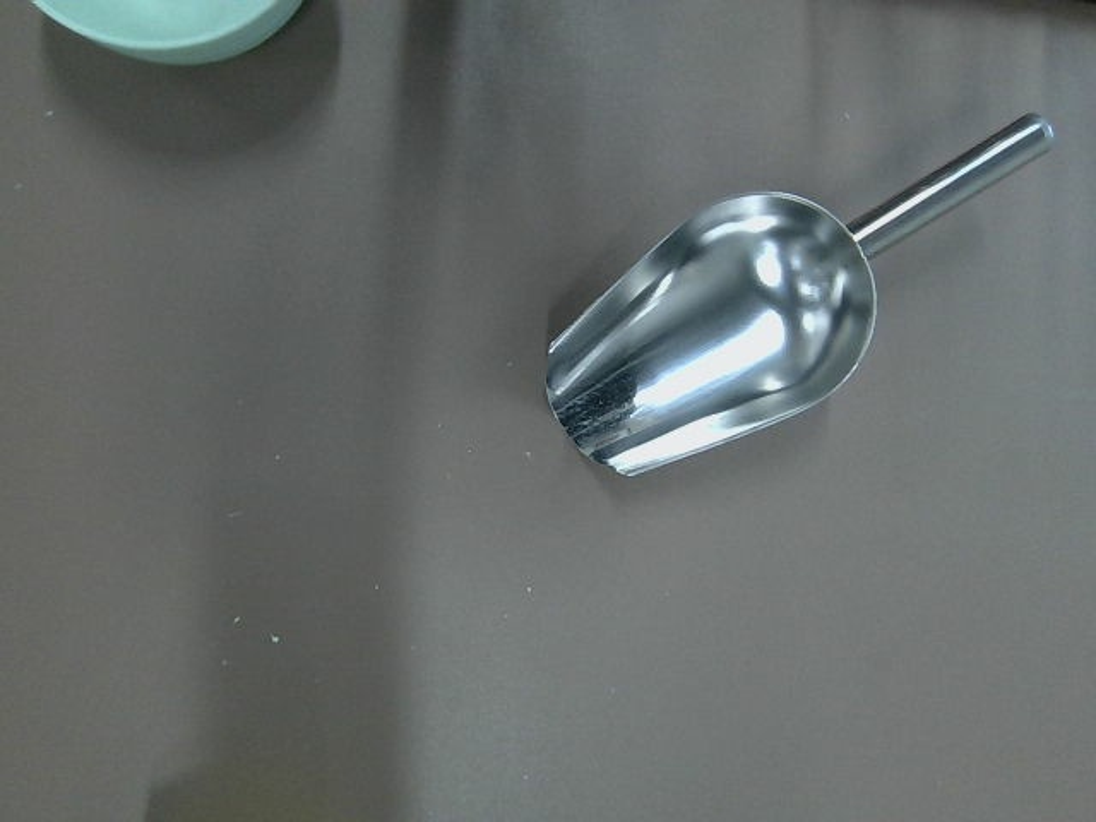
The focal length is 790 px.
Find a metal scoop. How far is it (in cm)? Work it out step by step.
Location: (740, 324)
Edges: (568, 434), (1041, 119)
Apparent size = √((1041 − 568)² + (434 − 119)²) = 568 px
True size ≈ 24.2 cm
Distance = focal length × true size ÷ apparent size = 790 × 24.2 ÷ 568 = 33.7 cm
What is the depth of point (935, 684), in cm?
37.4
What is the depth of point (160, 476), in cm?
35.6
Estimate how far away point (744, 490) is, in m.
0.372
